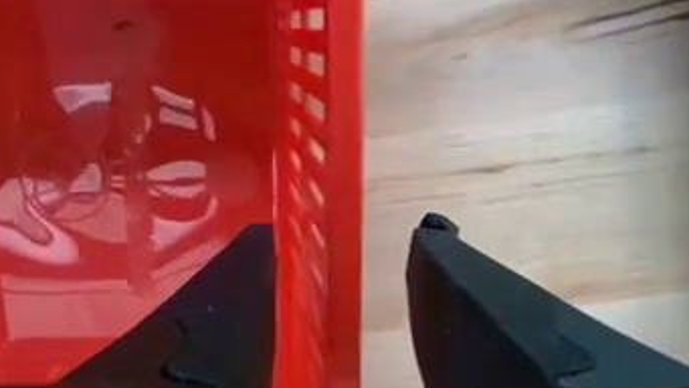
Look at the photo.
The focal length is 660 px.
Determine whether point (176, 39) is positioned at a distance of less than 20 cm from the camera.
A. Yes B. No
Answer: A
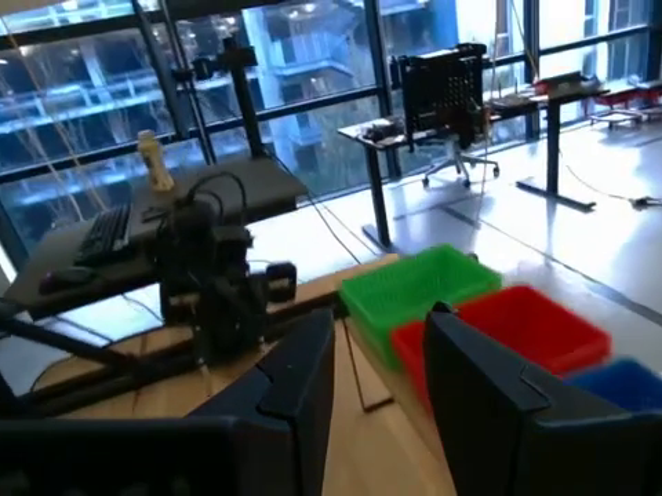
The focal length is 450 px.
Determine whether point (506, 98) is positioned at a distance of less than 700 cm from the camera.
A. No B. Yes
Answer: B
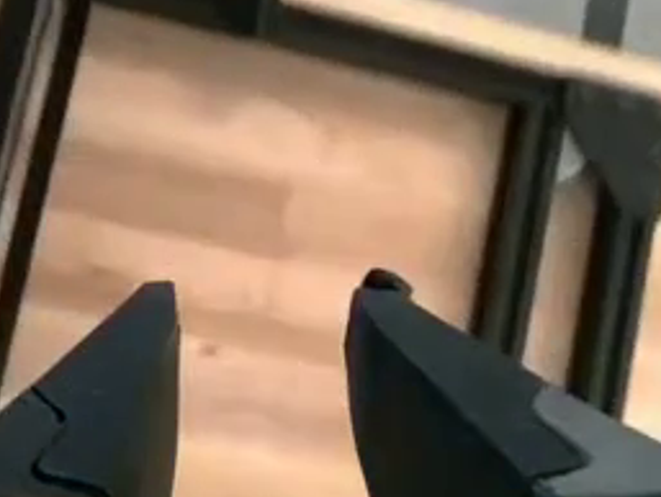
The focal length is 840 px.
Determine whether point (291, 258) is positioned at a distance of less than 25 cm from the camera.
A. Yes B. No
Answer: B
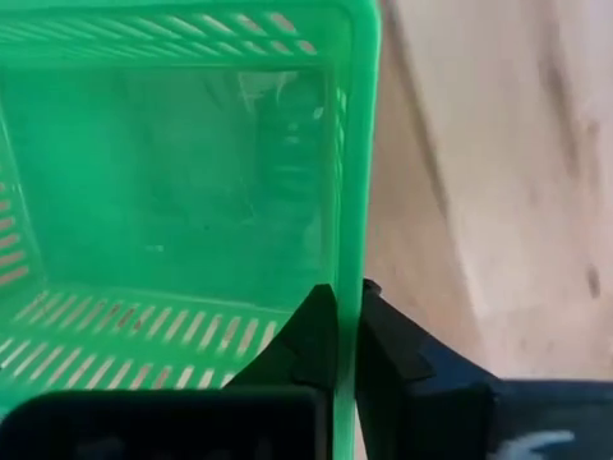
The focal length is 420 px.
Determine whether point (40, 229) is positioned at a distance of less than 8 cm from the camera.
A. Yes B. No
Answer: B
